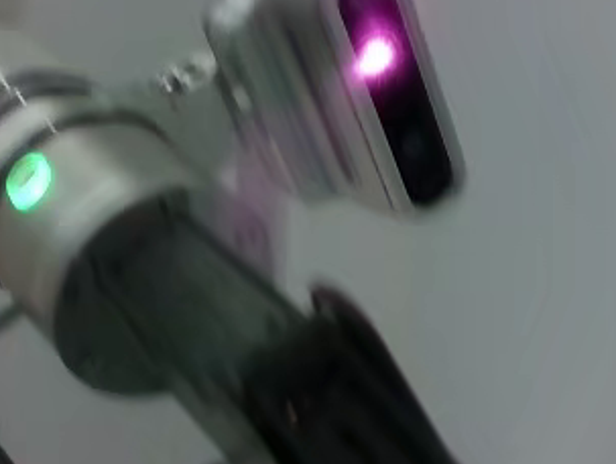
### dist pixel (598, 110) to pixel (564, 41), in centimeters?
5.3

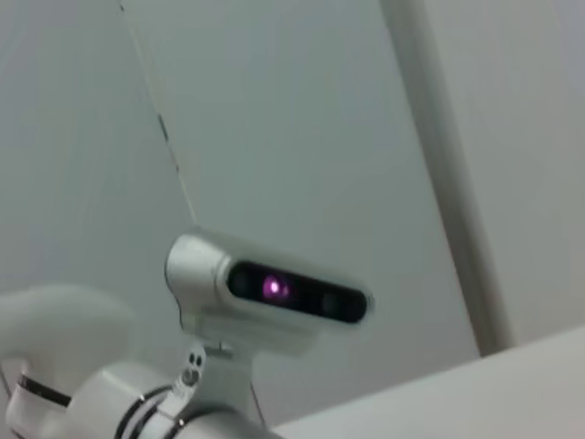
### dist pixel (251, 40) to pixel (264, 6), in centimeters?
4.8

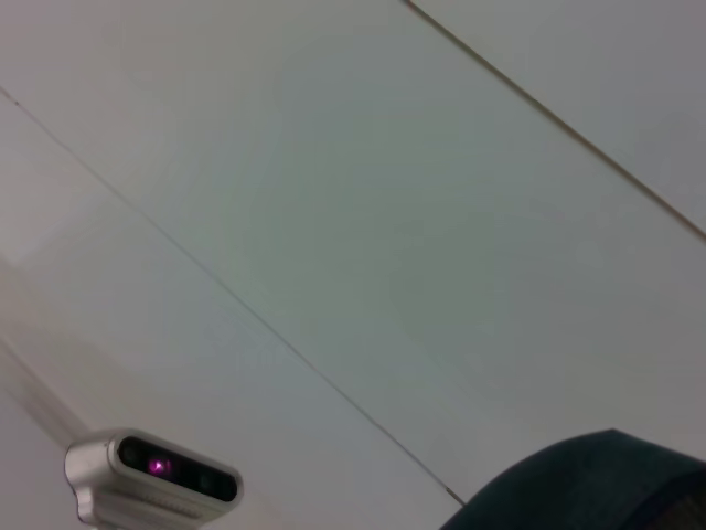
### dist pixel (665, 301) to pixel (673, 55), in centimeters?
14.3

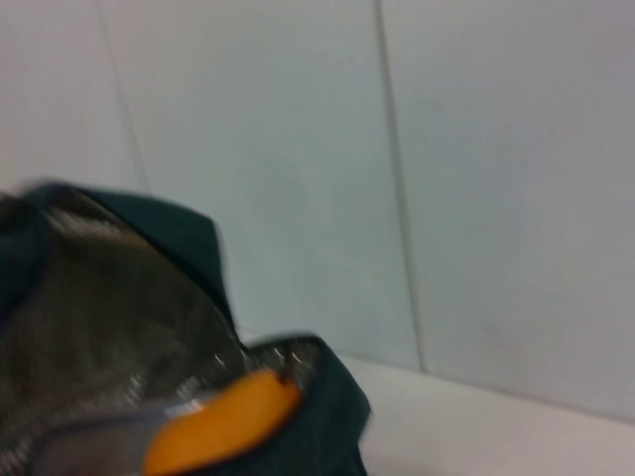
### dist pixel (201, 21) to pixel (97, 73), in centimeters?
19.9

